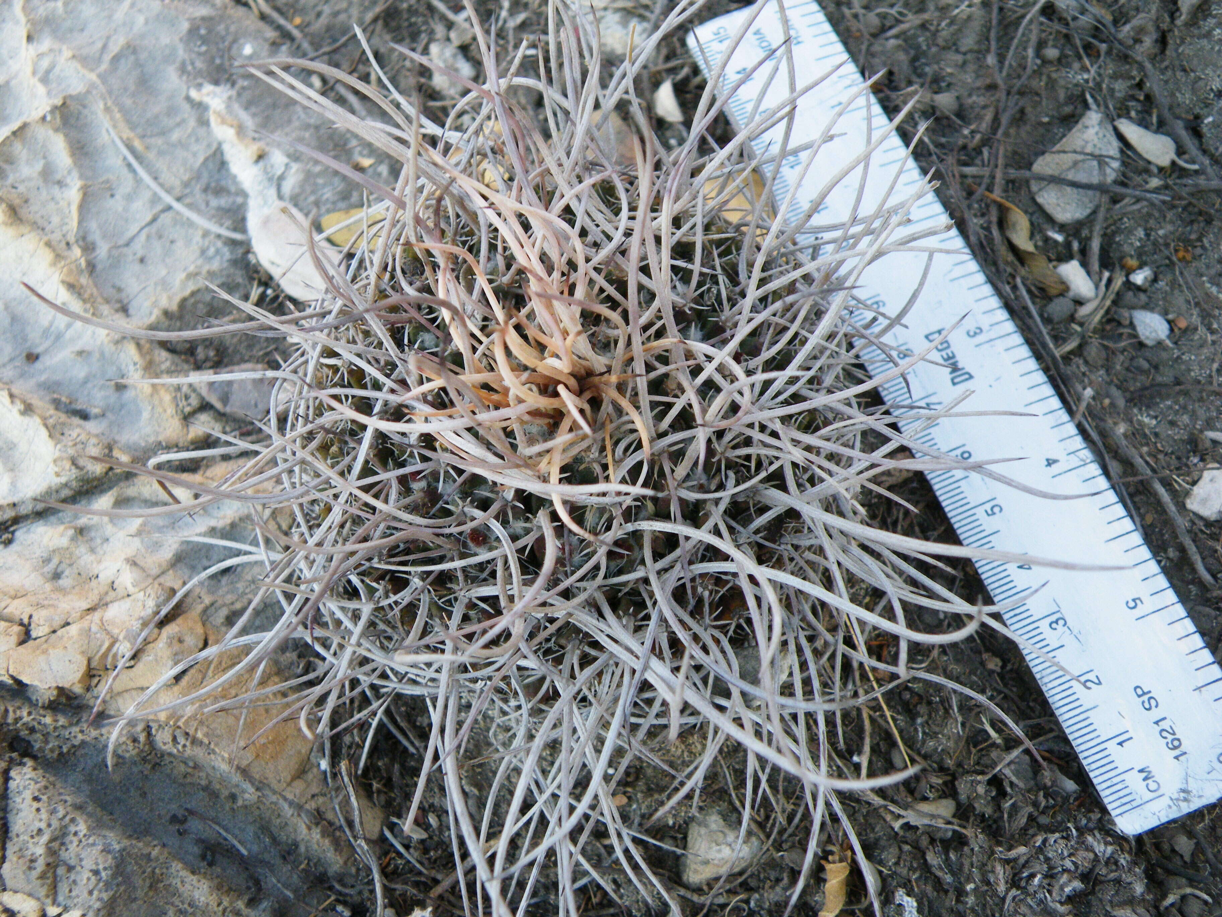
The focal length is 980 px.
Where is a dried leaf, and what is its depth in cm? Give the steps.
Position in the image: (1029, 250)
Edges: (986, 192), (1056, 295)
Size in the image = sqrt((1056 - 986)^2 + (295 - 192)^2) = 125 px
True size ≈ 2.1 cm
Depth = focal length * true size / size in the image = 980 * 2.1 / 125 = 16.5 cm
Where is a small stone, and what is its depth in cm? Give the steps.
Position in the image: (1078, 165)
Edges: (1050, 215), (1106, 120)
Size in the image = sqrt((1106 - 1050)^2 + (215 - 120)^2) = 110 px
True size ≈ 1.9 cm
Depth = focal length * true size / size in the image = 980 * 1.9 / 110 = 16.9 cm
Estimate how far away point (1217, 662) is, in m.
0.15
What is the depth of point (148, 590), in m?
0.14
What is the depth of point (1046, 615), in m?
0.15
